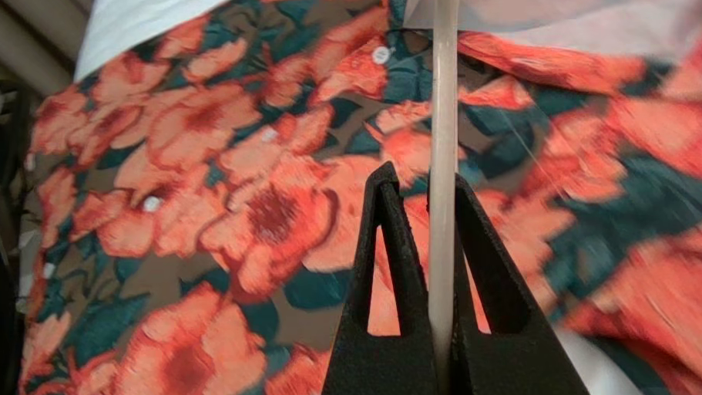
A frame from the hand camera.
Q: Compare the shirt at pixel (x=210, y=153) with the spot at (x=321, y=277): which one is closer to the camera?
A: The spot at (x=321, y=277) is closest.
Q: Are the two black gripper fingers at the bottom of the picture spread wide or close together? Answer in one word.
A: Close
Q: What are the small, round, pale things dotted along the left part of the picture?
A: Buttons
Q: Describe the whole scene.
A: A black two-fingered gripper reaches in from the bottom over a buttoned garment printed with large coral-orange flowers and dark green leaves on a brownish background. A pale, narrow strip runs vertically in front of the gripper, from the top of the picture to the bottom. Whitish surfaces show around the fabric at the top and lower right, and the left edge is dark.
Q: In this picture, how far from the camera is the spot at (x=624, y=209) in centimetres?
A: About 22.5 centimeters.
